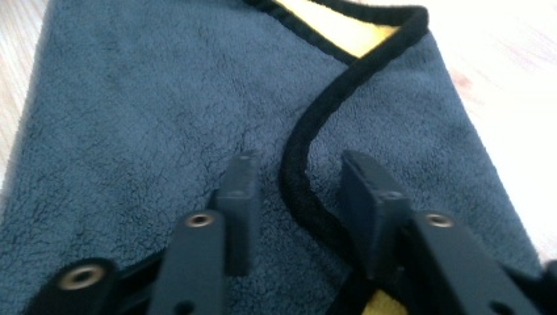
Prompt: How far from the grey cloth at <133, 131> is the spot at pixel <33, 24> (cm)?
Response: Roughly 10.6cm

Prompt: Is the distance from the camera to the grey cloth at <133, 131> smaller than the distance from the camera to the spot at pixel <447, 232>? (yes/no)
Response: No

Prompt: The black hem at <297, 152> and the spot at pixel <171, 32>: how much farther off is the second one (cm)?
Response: Roughly 4.2cm

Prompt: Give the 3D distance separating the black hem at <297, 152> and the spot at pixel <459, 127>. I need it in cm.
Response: Roughly 6.6cm

